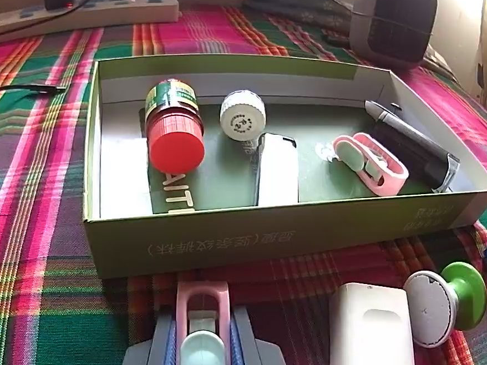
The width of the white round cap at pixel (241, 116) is 0.027 metres.
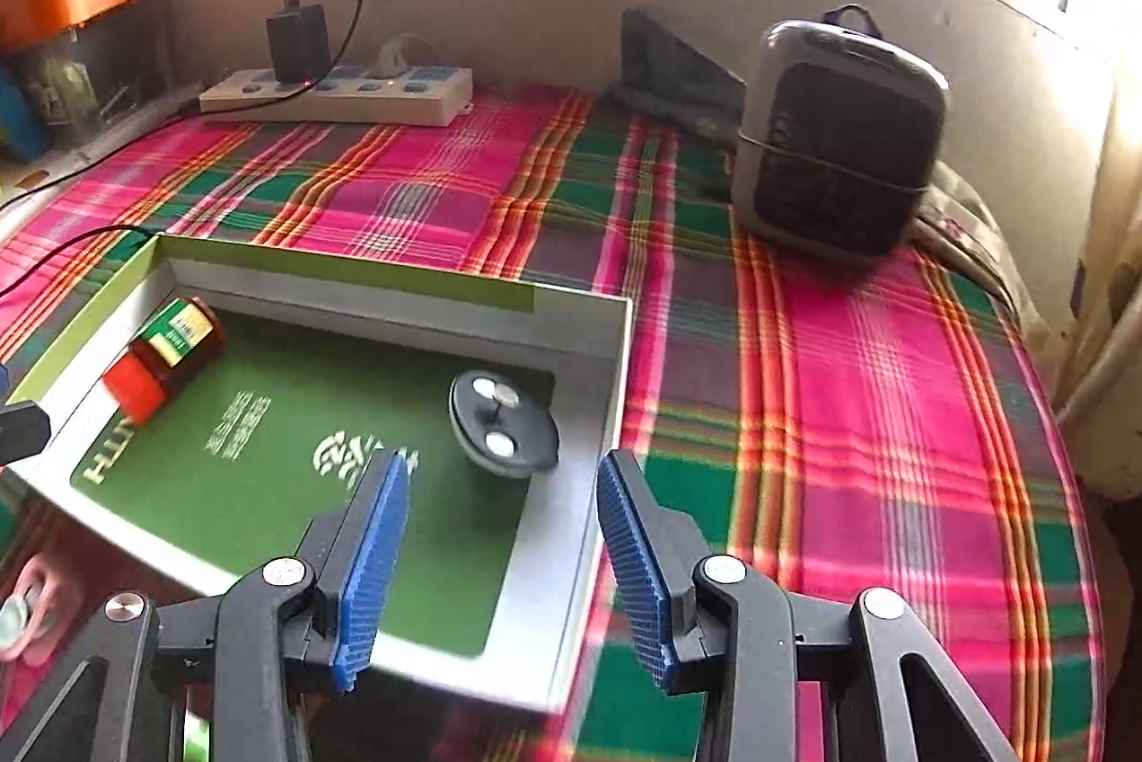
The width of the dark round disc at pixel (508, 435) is 0.043 metres.
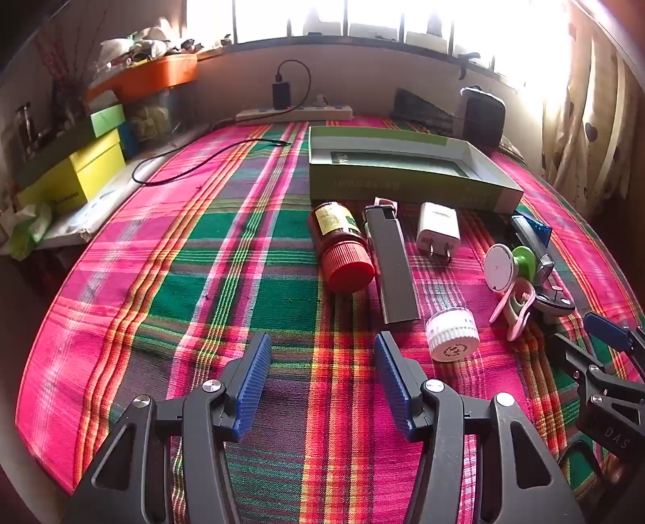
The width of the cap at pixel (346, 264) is 0.027 metres.
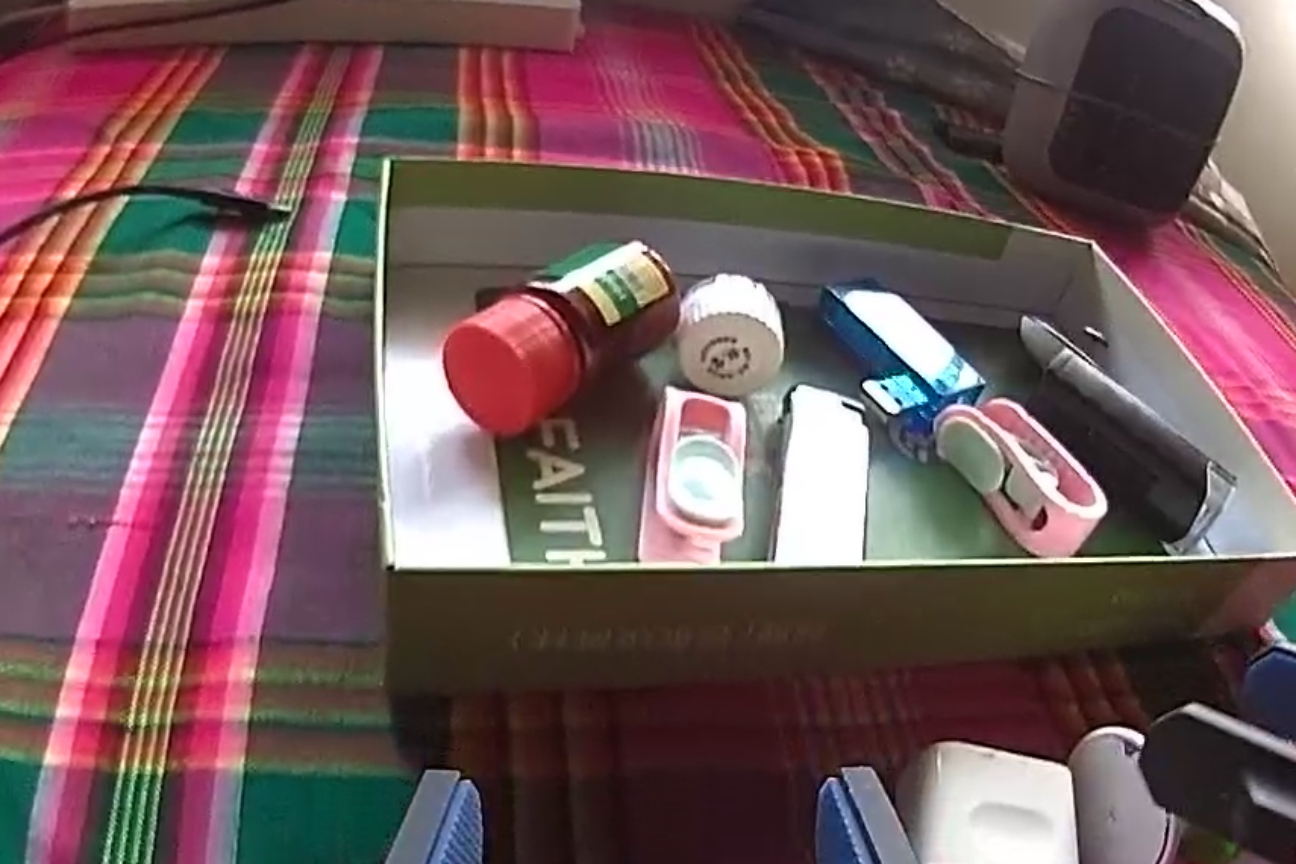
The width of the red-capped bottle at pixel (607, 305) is 0.026 metres.
